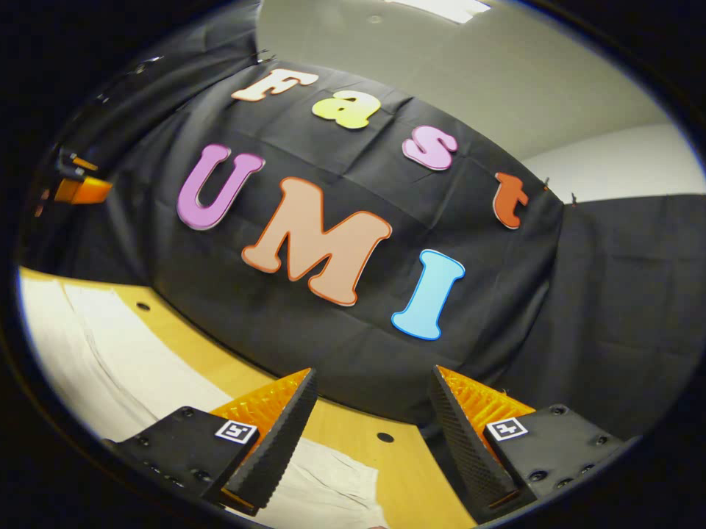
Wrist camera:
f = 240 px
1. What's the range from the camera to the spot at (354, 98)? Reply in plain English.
It's 66.8 cm away.
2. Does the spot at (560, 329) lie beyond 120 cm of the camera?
no
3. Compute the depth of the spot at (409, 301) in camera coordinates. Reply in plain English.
About 68.2 cm.
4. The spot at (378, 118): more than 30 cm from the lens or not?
yes
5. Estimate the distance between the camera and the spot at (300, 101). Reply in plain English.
I'd say 62.9 cm.
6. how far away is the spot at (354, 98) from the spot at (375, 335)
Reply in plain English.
approx 94.0 cm
